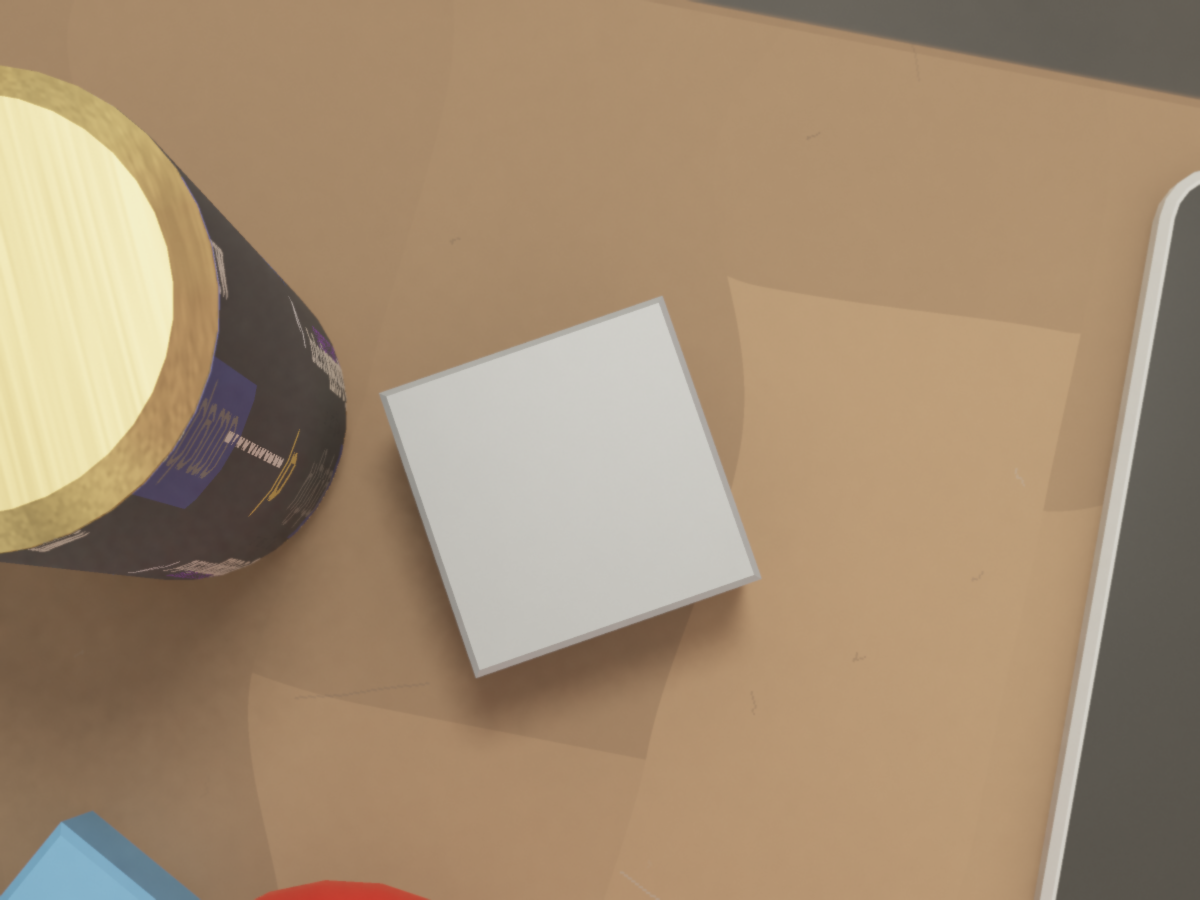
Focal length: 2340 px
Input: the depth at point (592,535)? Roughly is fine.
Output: Estimated at 34cm.
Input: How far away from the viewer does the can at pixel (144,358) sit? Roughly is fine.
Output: It's 25cm away.
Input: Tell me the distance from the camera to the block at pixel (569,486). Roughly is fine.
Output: 34cm or so.
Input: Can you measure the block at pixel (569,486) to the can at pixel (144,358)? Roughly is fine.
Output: Straight line: 10cm.
